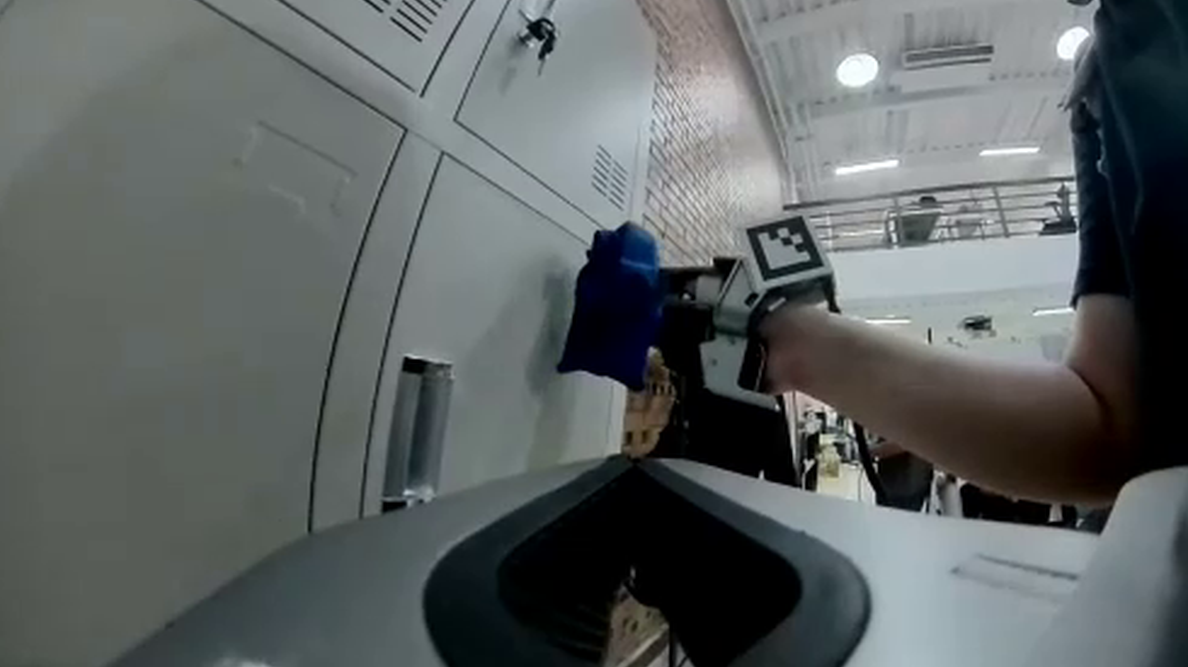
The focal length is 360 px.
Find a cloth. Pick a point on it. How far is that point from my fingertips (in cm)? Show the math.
Where the fingertips would meet: pixel (657, 452), depth ~ 11.0 cm
Cloth: pixel (614, 304), depth ~ 31.8 cm
Ahead = object depth - fingertip depth = 31.8 - 11.0 = 20.8 cm
Right of the fingertips ~ -2.3 cm
Down from the fingertips ~ -3.6 cm
Distance = sqrt(ahead**2 + right**2 + down**2) = sqrt(20.8**2 + (-2.3)**2 + (-3.6)**2) = 21.2 cm
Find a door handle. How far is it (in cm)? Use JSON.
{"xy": [413, 428], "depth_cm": 20.7}
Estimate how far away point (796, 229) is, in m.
0.29
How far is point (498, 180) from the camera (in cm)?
28.9
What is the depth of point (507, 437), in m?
0.27
